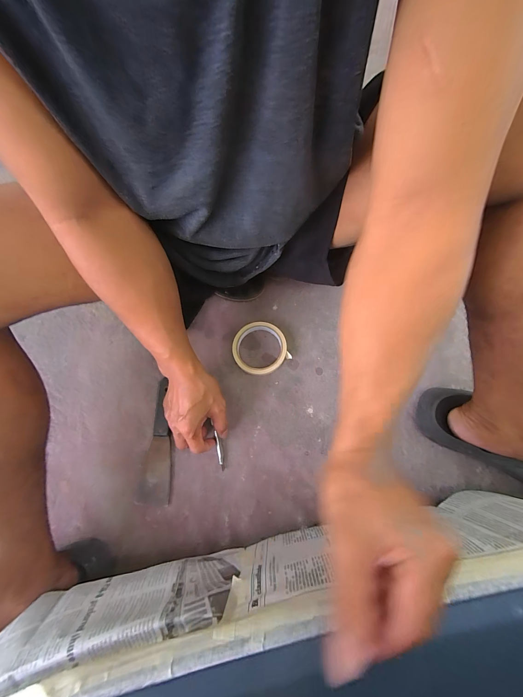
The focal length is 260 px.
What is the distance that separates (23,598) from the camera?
307 millimetres

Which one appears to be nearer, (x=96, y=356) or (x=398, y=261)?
(x=398, y=261)

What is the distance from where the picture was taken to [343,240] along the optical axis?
0.357 meters

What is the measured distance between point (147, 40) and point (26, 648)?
0.506 meters

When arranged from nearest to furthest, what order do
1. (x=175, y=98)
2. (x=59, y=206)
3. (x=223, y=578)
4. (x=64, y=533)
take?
(x=175, y=98) → (x=59, y=206) → (x=223, y=578) → (x=64, y=533)

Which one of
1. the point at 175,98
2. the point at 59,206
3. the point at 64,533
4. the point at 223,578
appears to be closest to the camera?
the point at 175,98

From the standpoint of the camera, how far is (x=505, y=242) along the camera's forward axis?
0.841 ft

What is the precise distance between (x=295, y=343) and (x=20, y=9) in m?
0.425

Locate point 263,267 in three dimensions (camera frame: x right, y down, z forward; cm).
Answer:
(0.2, -12.4, 40.0)

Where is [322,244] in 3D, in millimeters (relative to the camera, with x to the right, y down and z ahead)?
(86, -145, 365)

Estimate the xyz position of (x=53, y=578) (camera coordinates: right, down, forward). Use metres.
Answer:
(-0.261, 0.289, 0.329)

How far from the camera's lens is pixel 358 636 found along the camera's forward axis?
0.150 meters

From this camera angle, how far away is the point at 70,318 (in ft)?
1.629

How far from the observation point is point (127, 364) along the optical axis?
0.468 m

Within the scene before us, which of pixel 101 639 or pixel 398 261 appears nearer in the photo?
pixel 398 261

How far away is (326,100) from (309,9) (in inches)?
2.15

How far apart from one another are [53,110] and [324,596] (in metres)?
0.429

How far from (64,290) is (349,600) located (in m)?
0.391

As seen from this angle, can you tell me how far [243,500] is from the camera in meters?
0.410

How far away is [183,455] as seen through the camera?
1.418 ft

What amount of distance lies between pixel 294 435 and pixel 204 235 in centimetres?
32.9

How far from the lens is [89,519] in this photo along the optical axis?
0.401 m
